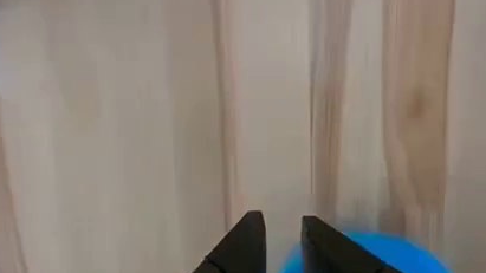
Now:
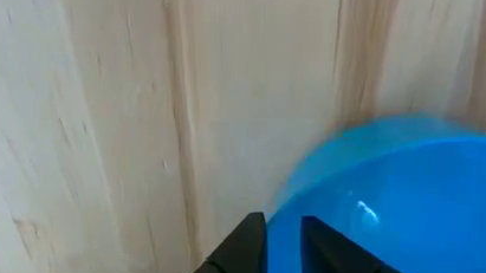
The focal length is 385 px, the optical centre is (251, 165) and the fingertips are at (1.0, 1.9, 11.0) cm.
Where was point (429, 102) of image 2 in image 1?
[367, 216]
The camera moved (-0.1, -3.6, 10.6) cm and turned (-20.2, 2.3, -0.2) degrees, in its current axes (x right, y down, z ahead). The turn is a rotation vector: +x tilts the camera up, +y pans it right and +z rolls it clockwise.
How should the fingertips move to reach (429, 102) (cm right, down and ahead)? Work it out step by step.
Match in image 1: (367, 216)
Lens distortion: small
Corrected for the turn = (367, 216) rotated by (20.2, -2.3, 0.2) degrees = (352, 79)
Shift in x = 352 − 429 = -77 px
Pixels from centre = 352 − 251 = 101 px
Depth = (focal length × move right − pixels from centre × move ahead) ÷ shift = (385 × (-0.1) − 101 × 10.6) ÷ (-77) = (-38.5 − 1070.6) ÷ (-77) = -1109.1 ÷ (-77) = 14.4 cm
Right of the camera = (x − centre x) × depth ÷ focal length = (429 − 251) × 14.4 ÷ 385 = 6.7 cm
Down from the camera = (y − centre y) × depth ÷ focal length = (102 − 165) × 14.4 ÷ 385 = -2.4 cm
Offset = (right, down, depth) − fingertips = (6.7, -2.4, 14.4) − (1.0, 1.9, 11.0) = (5.7, -4.3, 3.4) cm
Between the fingers? no
